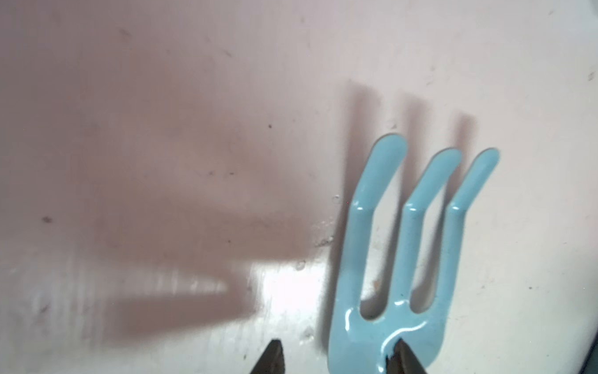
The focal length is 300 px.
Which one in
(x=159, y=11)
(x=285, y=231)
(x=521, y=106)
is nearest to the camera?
(x=159, y=11)

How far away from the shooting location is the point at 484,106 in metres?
0.120

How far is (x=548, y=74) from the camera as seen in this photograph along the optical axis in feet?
0.424

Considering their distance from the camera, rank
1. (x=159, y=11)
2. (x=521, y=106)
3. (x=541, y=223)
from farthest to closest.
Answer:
(x=541, y=223), (x=521, y=106), (x=159, y=11)

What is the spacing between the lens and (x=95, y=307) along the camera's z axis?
0.090 metres

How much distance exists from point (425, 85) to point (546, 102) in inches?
3.16

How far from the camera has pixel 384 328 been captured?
0.416 ft

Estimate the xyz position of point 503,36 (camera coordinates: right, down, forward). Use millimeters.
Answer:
(85, -59, 114)

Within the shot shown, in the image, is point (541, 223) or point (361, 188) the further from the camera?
point (541, 223)

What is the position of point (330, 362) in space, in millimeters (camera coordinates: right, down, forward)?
(14, 68, 121)

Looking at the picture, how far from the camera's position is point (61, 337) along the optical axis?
0.293ft

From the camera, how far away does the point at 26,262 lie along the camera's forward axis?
0.082 metres

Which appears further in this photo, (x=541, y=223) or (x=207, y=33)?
(x=541, y=223)

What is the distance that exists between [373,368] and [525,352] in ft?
0.516

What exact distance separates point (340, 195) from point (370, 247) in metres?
0.028

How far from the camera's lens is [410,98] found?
10.6cm

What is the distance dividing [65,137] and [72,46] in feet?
0.064

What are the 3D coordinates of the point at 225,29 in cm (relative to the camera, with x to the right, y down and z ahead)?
(-1.9, -3.9, 8.2)

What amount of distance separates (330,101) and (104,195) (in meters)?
0.068

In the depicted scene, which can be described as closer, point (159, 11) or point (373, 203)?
point (159, 11)

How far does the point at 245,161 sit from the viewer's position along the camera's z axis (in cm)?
9.3

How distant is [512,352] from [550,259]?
0.069 m

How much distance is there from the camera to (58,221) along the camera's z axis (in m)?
0.082
